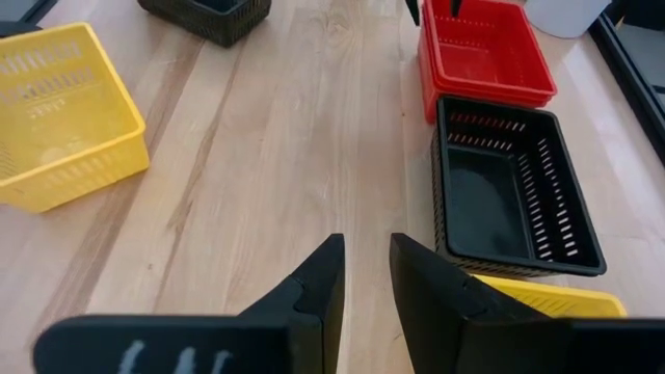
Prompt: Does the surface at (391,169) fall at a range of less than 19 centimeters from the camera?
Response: Nope

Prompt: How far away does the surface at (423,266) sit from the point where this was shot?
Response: It's 7.9 centimeters away.

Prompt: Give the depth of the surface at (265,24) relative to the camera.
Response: 41.9 centimeters, roughly.

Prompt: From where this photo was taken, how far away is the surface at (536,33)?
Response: I'd say 48.2 centimeters.

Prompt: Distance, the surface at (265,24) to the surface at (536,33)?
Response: About 38.4 centimeters apart.

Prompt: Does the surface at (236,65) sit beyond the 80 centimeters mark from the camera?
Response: Nope

